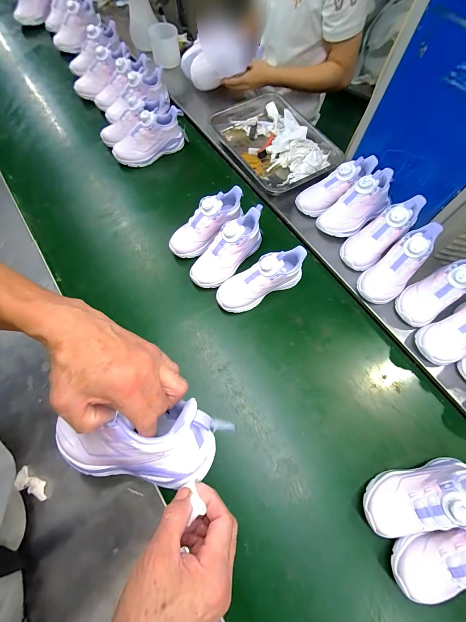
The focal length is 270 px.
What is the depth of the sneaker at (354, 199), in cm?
64.2
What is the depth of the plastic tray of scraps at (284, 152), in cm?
75.8
